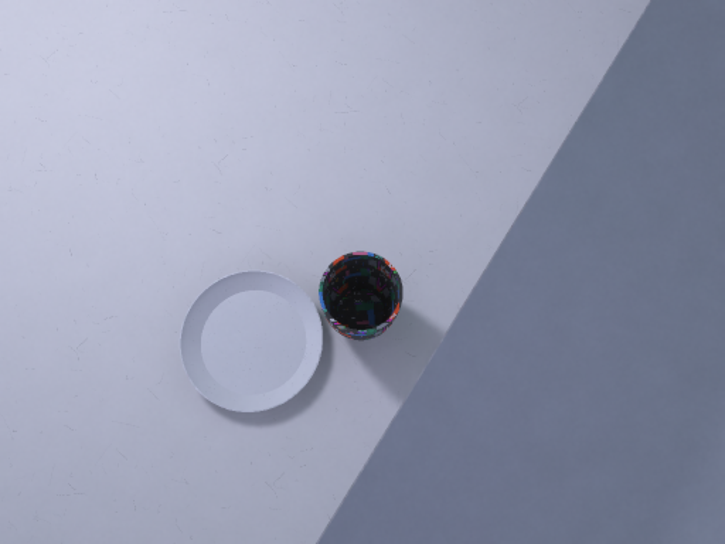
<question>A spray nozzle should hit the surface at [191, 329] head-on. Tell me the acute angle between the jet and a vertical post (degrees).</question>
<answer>42</answer>
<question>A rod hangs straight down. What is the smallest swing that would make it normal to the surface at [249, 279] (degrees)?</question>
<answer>43</answer>
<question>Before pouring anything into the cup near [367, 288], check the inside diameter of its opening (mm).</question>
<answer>75</answer>
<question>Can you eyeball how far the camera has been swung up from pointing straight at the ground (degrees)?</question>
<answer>15</answer>
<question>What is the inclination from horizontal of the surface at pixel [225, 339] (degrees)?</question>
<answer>0</answer>
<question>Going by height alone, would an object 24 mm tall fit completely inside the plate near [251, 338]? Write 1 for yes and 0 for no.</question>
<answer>0</answer>
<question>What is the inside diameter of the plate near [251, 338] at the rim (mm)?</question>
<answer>151</answer>
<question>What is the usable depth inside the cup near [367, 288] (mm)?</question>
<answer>97</answer>
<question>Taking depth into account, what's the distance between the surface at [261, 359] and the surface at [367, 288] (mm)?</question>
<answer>140</answer>
